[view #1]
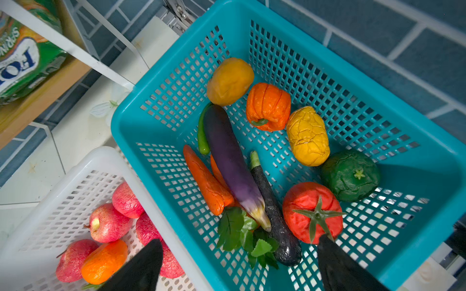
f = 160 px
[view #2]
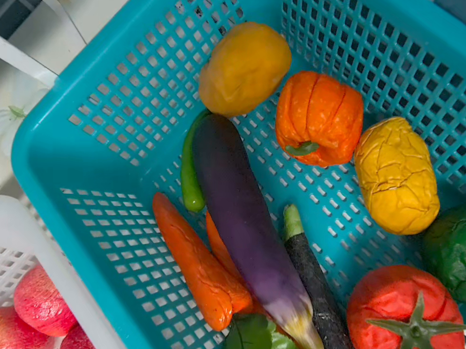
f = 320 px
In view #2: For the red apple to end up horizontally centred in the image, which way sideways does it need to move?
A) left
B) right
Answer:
B
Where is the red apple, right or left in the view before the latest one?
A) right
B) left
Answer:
B
